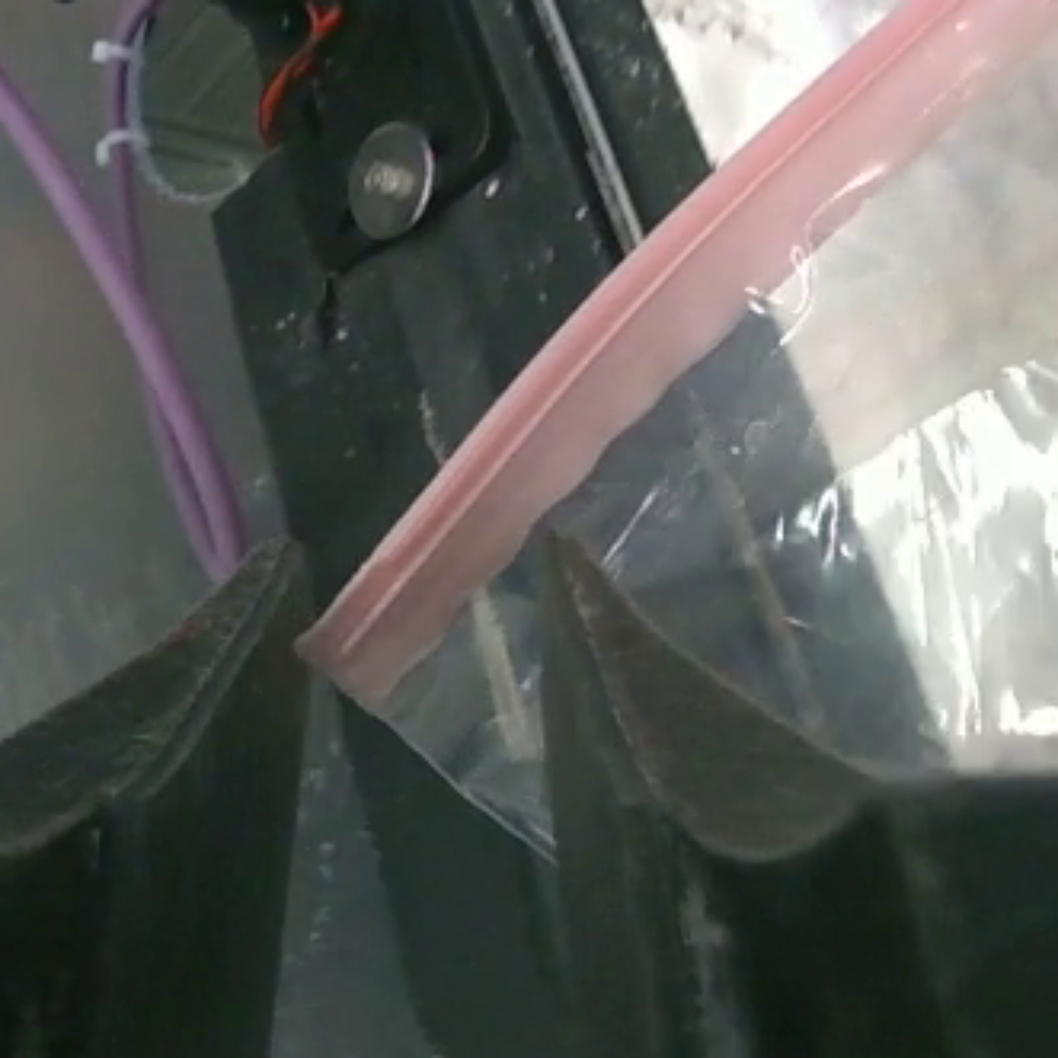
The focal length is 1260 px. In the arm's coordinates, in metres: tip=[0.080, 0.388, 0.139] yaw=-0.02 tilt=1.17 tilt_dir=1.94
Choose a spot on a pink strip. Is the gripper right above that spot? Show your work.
Pink strip: at (666, 308)
Spot straight below the gripper: (420, 562)
Error right in the picture ≈ 0.025 m
Error up in the picture ≈ 0.030 m
Picture right, in the arm's axes = (cos(yaw), sin(yaw)) = (cos(-0.02), sin(-0.02)) = (1.000, -0.020)
Picture up, in the arm's axes = (-sin(yaw), cos(yaw)) = (0.020, 1.000)
Move = error right × picture right + error up × picture up = 0.025 × (1.000, -0.020) + 0.030 × (0.020, 1.000) = (0.026, 0.029) m
New position = tip + move = (0.080, 0.388) + (0.026, 0.029) = (0.106, 0.417) m
Length of the move = √(0.026² + 0.029²) = 0.039 m
Lined up (within 0.02 m)? 0.039 ≥ 0.02, so no
